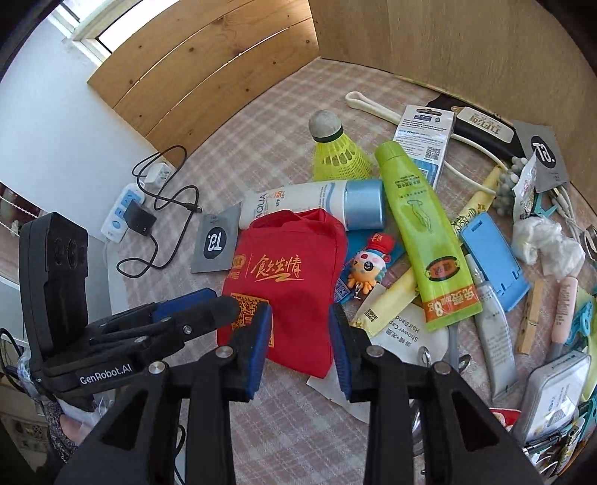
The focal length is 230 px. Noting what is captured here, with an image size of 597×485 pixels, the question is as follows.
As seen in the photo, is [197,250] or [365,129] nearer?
[365,129]

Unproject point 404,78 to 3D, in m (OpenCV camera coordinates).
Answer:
(0.152, -0.247, 0.239)

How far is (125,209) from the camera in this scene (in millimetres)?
347

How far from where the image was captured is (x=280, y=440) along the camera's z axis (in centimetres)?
15.0

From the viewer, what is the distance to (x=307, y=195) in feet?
0.626

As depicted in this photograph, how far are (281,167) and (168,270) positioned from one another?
0.199 metres

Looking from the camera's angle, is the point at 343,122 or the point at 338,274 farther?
the point at 343,122

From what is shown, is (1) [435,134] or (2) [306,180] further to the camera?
(2) [306,180]

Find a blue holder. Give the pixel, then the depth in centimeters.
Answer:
(492, 257), 13.1 centimeters

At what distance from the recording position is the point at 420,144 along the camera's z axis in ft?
0.589

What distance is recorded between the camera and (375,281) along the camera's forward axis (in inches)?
6.09

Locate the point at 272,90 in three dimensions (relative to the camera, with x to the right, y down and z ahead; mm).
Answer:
(-50, -287, 344)

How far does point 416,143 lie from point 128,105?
430 millimetres

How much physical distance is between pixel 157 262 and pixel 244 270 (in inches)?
8.16

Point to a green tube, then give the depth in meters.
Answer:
[421, 231], 0.150 meters

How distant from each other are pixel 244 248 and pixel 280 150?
15.1cm

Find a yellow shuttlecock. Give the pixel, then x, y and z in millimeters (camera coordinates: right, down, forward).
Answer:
(335, 149), at (31, -84, 178)

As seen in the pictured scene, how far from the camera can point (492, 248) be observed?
0.133 metres

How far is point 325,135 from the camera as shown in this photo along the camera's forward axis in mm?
164

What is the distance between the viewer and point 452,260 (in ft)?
0.450
